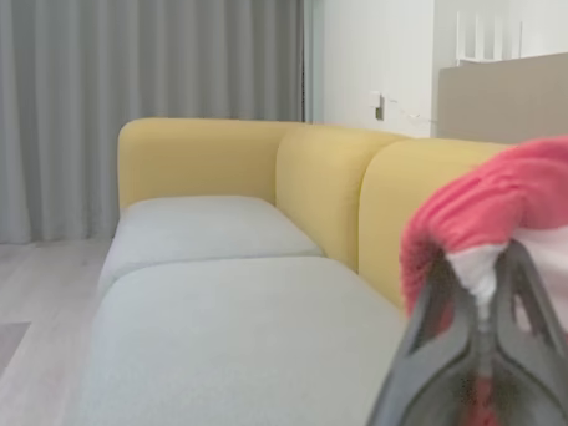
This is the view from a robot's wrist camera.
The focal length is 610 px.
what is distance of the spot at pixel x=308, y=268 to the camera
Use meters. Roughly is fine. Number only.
1.5
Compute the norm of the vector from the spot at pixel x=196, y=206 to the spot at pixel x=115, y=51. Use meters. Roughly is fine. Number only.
1.5
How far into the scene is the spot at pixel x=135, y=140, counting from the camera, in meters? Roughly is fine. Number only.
2.9
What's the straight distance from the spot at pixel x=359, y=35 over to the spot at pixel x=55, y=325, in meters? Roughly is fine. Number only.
1.6
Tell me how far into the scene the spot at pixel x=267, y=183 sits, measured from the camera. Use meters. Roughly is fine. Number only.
2.9
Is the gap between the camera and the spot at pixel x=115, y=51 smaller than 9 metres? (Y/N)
Y
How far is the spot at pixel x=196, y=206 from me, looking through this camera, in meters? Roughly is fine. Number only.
2.5
